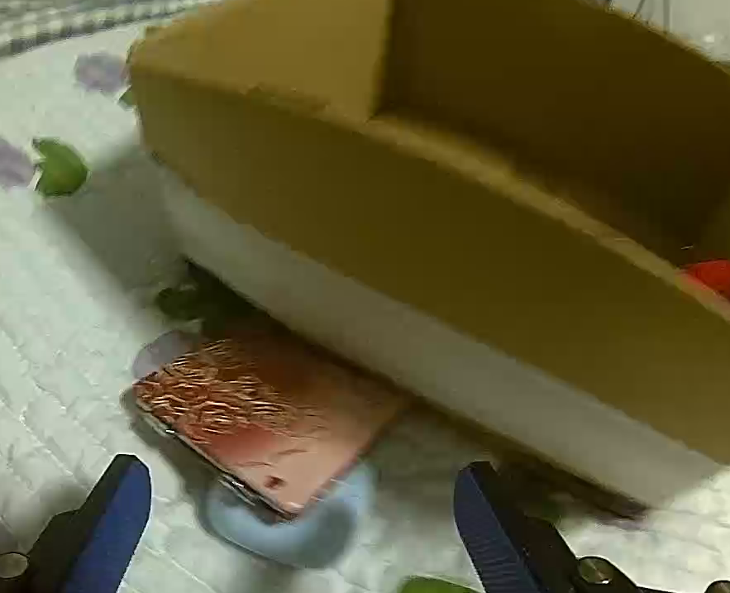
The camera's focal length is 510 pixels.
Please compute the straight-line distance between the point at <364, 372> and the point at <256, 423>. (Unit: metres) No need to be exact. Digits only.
0.04
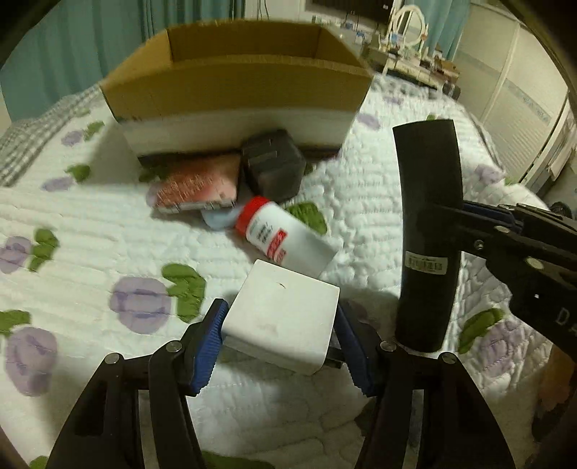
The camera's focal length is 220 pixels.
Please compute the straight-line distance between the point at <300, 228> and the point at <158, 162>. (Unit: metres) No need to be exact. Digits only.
0.16
